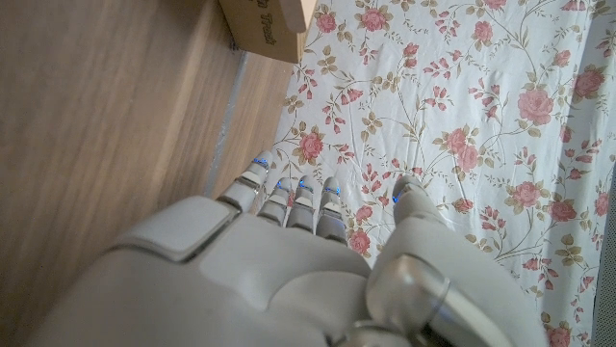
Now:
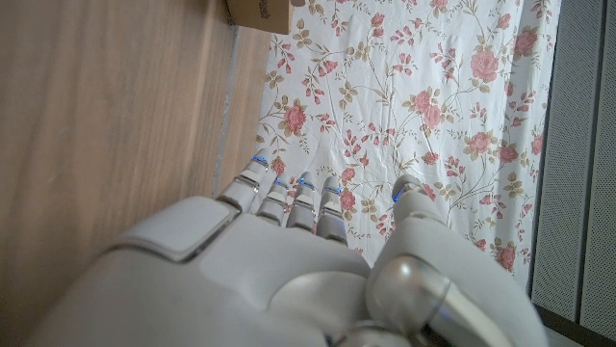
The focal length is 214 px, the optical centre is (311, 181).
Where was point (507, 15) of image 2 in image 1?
[566, 52]
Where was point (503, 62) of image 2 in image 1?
[560, 103]
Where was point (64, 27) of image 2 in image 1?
out of view
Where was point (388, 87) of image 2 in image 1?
[417, 121]
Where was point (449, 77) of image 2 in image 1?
[490, 116]
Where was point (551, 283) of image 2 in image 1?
out of view
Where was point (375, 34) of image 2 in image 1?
[407, 64]
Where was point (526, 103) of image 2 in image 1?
[589, 153]
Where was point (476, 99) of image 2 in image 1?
[524, 143]
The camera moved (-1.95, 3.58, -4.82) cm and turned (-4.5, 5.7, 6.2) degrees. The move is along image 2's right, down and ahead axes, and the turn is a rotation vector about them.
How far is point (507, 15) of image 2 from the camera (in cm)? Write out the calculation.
Same point in image 1: (566, 52)
Lens distortion: small, but non-square pixels can throw off triangulation
Depth ≈ 61.0 cm
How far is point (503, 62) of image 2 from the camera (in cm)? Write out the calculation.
Same point in image 1: (560, 103)
Lens distortion: small, but non-square pixels can throw off triangulation
Depth ≈ 61.4 cm
